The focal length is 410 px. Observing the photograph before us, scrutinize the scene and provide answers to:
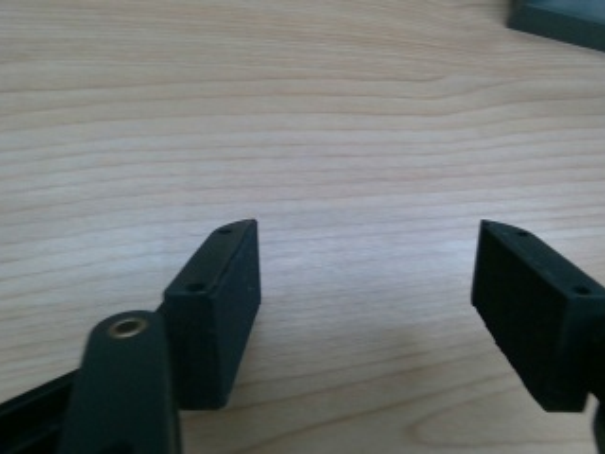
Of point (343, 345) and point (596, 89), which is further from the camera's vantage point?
point (596, 89)

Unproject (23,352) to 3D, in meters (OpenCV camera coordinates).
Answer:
(-0.072, 0.033, 0.110)

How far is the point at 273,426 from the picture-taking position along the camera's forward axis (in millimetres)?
108

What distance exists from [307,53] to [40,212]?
4.48 inches

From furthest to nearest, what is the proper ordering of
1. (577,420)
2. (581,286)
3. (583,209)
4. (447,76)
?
(447,76), (583,209), (577,420), (581,286)

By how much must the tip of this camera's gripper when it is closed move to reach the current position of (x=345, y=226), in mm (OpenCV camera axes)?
(-3, -8, 24)

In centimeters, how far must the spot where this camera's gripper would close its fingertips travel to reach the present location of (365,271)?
1.9

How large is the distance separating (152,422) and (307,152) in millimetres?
113

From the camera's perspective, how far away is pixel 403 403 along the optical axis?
11.3 centimetres

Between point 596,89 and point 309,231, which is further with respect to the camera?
point 596,89

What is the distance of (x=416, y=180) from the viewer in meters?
0.148

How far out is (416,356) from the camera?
11.9 cm

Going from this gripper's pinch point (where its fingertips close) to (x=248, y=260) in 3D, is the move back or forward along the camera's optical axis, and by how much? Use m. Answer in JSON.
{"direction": "back", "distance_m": 0.021}

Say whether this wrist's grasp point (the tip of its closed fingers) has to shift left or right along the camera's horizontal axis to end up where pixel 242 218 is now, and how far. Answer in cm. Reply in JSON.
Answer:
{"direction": "left", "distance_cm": 3.6}

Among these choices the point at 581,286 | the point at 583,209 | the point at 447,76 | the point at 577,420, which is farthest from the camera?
the point at 447,76

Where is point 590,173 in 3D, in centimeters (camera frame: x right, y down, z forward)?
(11.8, -2.2, 16.0)

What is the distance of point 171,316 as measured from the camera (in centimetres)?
6.9

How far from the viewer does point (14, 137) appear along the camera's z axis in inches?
5.44

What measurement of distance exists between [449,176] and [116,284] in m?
0.117

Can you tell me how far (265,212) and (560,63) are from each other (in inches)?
6.42

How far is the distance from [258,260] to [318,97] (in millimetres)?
80

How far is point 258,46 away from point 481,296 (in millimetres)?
132

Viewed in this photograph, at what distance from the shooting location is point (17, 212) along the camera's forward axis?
12.7 centimetres

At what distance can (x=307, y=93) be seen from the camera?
0.529 feet

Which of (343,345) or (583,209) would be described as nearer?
(343,345)

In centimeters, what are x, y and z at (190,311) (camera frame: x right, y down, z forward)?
(-1.8, 1.4, 6.9)

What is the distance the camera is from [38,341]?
11.2 cm
